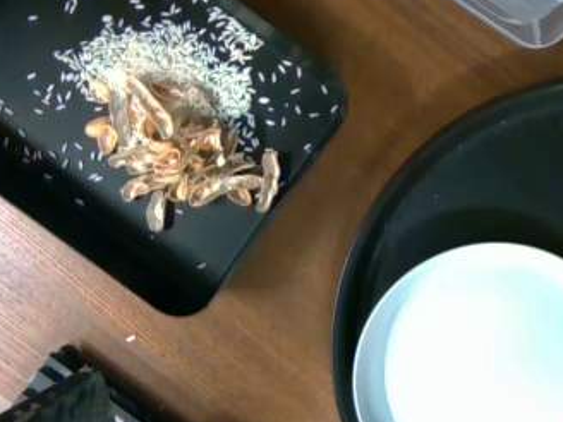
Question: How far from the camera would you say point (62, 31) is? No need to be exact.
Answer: Around 41cm.

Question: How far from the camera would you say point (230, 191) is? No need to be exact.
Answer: Around 39cm.

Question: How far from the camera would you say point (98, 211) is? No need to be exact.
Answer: Around 42cm.

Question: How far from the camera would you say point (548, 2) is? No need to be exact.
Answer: Around 34cm.

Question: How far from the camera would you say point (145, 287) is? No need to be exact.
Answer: Around 40cm.

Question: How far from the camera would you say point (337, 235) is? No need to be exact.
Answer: Around 39cm.

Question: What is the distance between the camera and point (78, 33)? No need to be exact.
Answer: Around 41cm.

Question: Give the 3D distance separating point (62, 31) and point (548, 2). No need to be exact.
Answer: Around 33cm.

